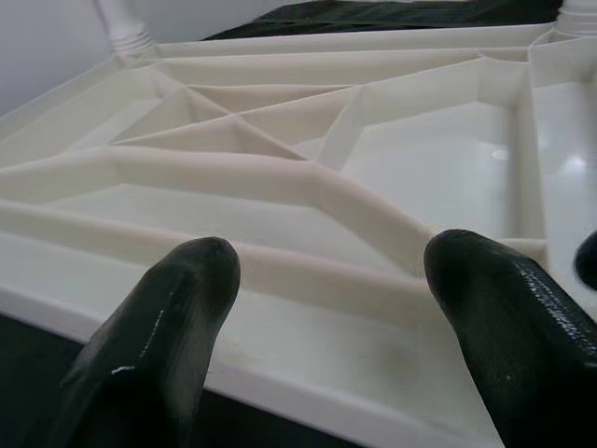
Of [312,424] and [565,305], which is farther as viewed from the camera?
[312,424]

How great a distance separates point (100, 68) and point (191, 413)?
408 millimetres

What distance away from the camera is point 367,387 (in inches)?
4.68

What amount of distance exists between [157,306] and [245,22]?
0.58 meters

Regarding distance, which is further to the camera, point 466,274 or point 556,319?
point 466,274

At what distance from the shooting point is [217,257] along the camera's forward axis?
0.09 metres

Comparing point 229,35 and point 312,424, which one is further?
point 229,35

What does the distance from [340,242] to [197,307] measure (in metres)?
0.10

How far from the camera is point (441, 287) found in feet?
0.30

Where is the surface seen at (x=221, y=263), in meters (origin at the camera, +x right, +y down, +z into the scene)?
(-0.019, 0.009, 0.088)

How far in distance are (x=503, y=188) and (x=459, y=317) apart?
0.11 meters

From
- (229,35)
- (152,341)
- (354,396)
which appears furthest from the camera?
(229,35)

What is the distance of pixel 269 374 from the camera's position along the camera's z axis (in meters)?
0.12

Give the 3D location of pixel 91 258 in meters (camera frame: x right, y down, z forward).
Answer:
(-0.102, 0.017, 0.182)

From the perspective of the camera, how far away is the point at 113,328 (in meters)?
0.06

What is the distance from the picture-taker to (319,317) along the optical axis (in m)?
0.14

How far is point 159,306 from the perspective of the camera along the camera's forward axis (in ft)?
0.21

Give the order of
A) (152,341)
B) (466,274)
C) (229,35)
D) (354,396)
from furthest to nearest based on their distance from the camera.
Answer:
(229,35)
(354,396)
(466,274)
(152,341)

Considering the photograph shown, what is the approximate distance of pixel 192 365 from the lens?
0.07 meters

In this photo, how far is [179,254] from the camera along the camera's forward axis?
0.08 m

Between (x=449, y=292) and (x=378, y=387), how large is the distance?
1.79 inches

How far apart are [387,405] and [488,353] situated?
0.05 meters

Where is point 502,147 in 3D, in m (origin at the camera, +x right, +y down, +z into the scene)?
(0.106, -0.040, 0.199)
